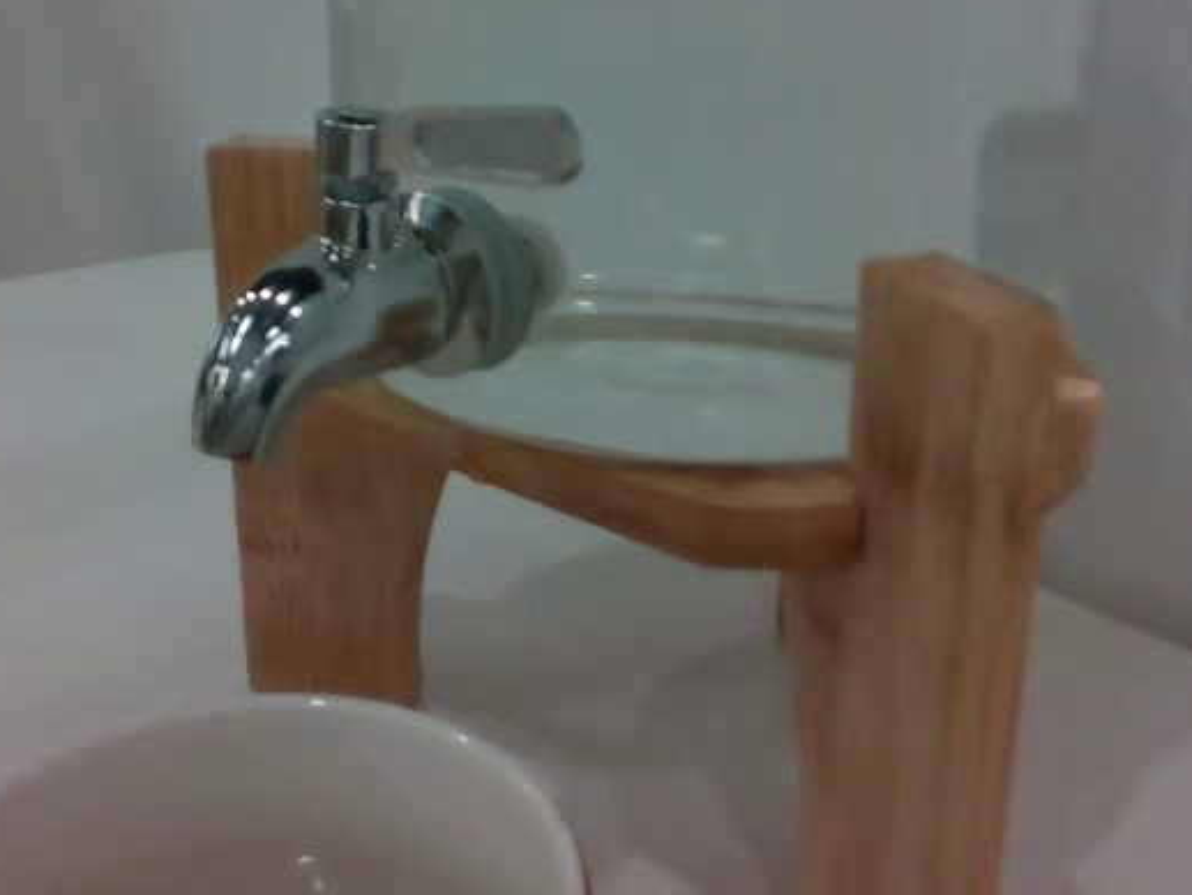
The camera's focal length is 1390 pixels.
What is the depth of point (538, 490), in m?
0.261
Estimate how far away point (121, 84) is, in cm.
81.6
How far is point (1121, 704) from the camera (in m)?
0.365
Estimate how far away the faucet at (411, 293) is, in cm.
24.5
